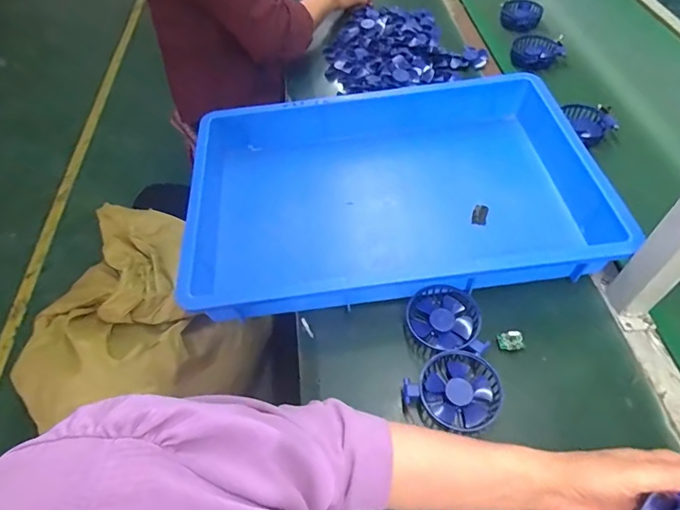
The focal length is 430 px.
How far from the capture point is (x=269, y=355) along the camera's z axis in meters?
1.17

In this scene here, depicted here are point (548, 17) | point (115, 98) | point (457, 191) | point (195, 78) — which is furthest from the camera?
point (115, 98)

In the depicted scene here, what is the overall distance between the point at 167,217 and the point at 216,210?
0.43 meters

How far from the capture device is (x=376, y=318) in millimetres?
555

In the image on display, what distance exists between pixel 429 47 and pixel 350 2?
245 mm

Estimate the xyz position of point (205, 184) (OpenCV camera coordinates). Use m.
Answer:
(-0.195, -0.102, 0.619)

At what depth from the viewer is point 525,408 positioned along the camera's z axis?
51.4 centimetres

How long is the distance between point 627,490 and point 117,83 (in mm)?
2415

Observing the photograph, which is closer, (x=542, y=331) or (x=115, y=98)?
(x=542, y=331)

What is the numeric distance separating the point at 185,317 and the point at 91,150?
113.8cm

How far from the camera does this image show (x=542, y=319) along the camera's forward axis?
1.753 ft

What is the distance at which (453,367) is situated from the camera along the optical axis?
50.4 cm

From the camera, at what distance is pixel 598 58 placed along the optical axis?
0.85m

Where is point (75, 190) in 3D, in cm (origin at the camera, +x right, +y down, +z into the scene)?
(-99.3, -24.3, 160.5)

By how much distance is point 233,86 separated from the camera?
1.12 m

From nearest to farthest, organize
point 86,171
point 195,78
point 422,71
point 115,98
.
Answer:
point 422,71, point 195,78, point 86,171, point 115,98

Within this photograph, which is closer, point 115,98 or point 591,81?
point 591,81

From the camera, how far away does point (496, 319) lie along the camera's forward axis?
1.764 feet

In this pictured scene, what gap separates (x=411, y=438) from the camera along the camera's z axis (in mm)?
394

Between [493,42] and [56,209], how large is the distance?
1421 mm

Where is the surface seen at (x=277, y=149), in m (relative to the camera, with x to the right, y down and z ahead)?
(-0.103, -0.175, 0.707)

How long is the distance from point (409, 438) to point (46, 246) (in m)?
1.43

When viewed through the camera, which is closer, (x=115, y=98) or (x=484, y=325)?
(x=484, y=325)
